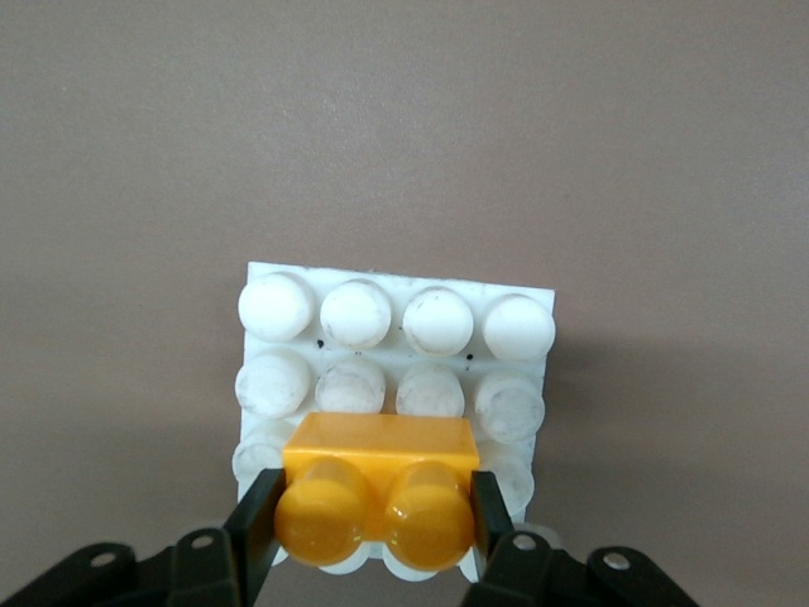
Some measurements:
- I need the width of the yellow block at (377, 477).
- 0.053 m
